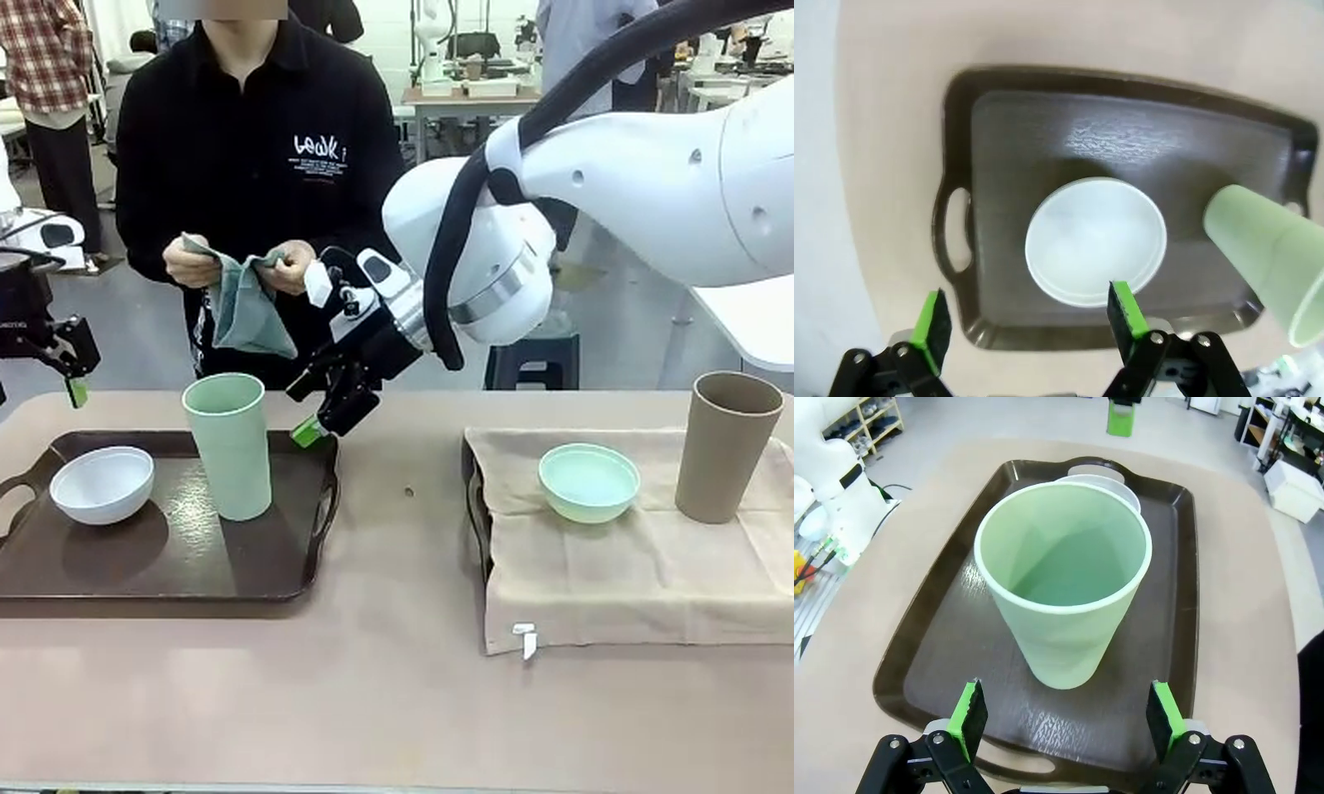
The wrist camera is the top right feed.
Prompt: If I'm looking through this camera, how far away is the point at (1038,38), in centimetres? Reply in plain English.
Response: The point at (1038,38) sits 23.0 cm from the camera.

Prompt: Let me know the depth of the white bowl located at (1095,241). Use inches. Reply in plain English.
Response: The depth of the white bowl located at (1095,241) is 11.3 in.

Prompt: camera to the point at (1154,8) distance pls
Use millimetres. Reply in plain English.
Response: Seen from the camera, the point at (1154,8) lies at a depth of 225 mm.

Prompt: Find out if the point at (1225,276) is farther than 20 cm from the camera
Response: yes

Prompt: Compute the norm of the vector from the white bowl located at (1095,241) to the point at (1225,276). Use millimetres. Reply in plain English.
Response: The estimated distance from the point at (1225,276) to the white bowl located at (1095,241) is 186 mm.

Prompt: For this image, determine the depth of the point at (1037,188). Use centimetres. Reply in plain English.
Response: The point at (1037,188) is at a depth of 27.2 cm.

